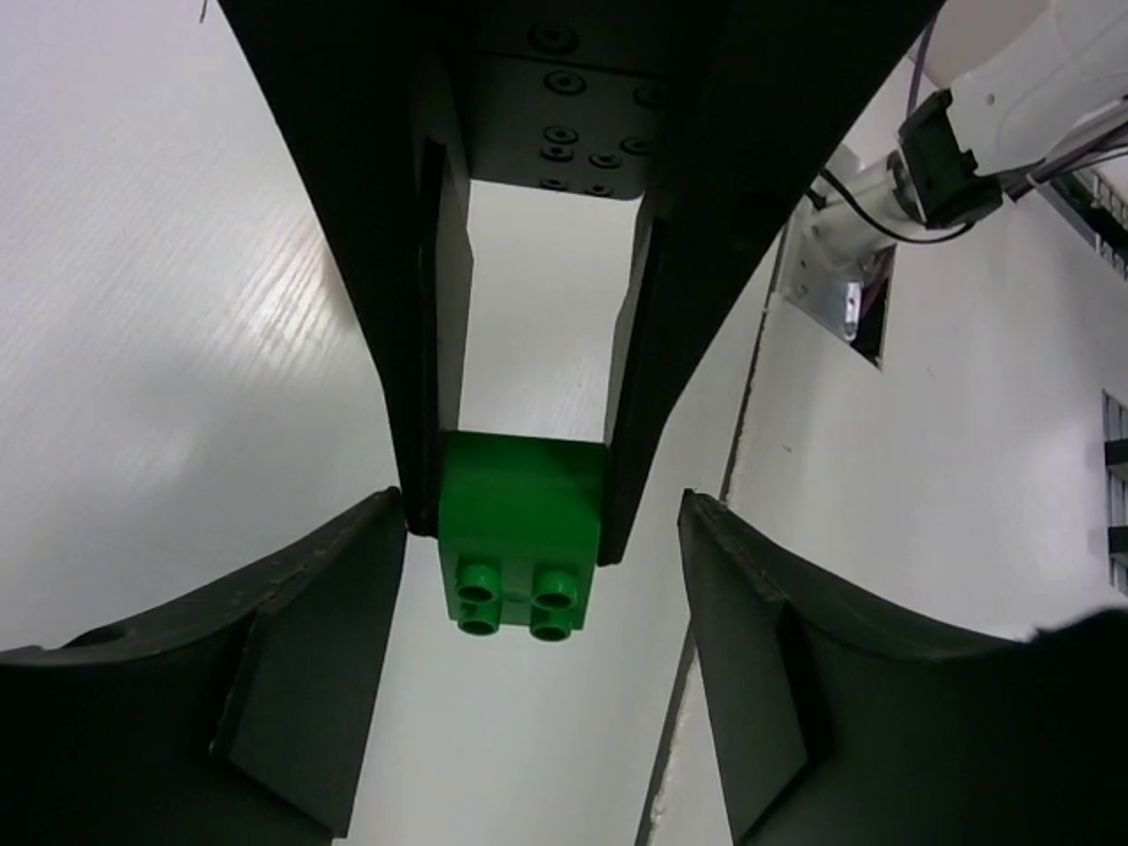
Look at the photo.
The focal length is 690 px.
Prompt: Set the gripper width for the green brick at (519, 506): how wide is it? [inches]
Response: Approximately 1.2 in.

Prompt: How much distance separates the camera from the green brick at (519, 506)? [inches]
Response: Maybe 5.3 in.

